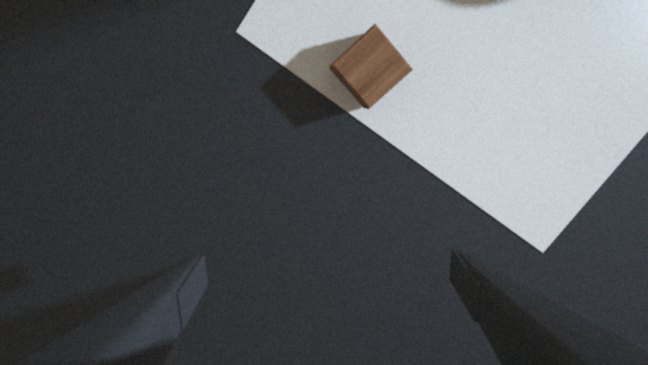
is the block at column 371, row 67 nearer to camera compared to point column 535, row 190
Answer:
Yes
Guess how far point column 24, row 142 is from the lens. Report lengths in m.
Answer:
0.267
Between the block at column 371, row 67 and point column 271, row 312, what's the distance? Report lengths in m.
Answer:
0.184
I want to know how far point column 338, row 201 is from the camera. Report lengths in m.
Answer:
0.276
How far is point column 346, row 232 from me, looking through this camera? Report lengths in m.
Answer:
0.281
